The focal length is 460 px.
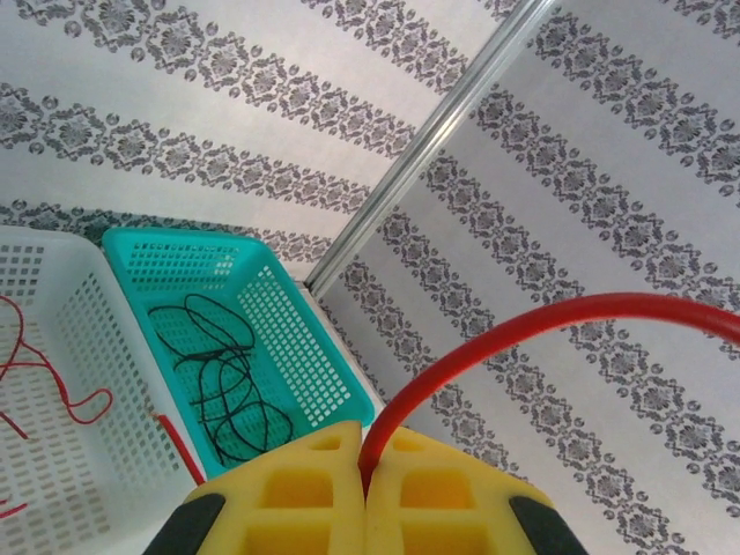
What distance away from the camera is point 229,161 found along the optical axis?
628mm

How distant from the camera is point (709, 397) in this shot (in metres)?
0.575

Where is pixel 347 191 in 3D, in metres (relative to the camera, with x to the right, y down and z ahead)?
(-0.027, -0.163, 0.825)

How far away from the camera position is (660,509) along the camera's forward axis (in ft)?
1.996

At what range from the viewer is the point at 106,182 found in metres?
0.548

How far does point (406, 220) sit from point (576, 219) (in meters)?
0.299

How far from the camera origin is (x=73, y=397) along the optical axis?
1.579 ft

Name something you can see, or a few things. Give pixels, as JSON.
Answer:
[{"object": "red cable", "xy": [578, 306]}]

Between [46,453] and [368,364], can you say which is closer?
[46,453]

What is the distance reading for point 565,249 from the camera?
68.1 centimetres

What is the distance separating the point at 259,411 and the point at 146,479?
0.684 ft

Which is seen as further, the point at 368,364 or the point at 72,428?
the point at 368,364

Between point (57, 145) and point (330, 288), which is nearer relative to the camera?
point (57, 145)

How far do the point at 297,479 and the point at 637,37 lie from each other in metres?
0.765

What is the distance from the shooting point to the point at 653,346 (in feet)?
2.007

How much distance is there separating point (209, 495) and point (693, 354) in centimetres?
69.4

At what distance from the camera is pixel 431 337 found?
32.52 inches

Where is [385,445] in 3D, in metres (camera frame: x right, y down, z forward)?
(0.004, 0.028, 0.077)
